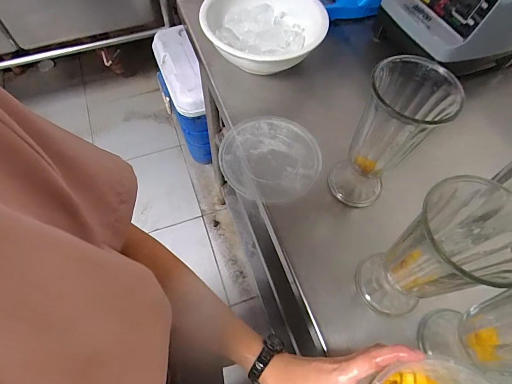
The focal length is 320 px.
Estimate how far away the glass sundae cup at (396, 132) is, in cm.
38.5
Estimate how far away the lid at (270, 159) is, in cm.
48.3
